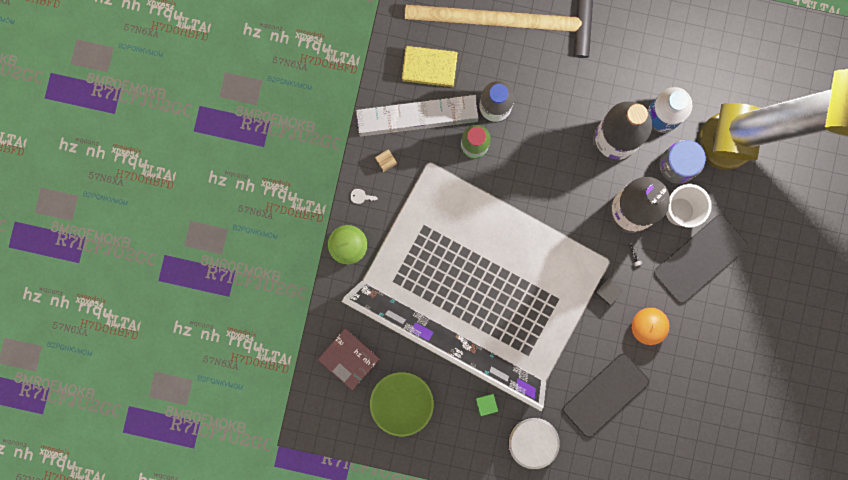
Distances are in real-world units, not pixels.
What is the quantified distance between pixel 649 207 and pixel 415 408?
0.540 m

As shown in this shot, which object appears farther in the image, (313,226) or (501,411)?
(313,226)

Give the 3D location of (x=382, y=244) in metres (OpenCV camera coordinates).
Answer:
(-0.071, 0.008, 2.756)

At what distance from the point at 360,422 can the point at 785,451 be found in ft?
2.364

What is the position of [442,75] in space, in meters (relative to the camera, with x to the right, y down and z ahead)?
(0.031, -0.280, 2.756)

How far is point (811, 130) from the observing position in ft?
7.782

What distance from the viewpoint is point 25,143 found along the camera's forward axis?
11.632 ft

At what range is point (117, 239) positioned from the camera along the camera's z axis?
3.530 metres

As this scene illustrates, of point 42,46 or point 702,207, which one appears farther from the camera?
point 42,46

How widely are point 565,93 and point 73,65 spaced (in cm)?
128.1

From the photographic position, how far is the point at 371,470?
11.460 ft

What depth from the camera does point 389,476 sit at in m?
3.492

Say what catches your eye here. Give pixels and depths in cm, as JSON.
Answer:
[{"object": "bottle", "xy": [622, 131], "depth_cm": 255.4}, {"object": "sponge", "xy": [429, 66], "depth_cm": 275.7}]

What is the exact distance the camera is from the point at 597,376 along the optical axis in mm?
2742

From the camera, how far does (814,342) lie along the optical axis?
108.41 inches

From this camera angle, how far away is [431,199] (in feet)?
9.056

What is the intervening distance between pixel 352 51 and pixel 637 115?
3.952 ft
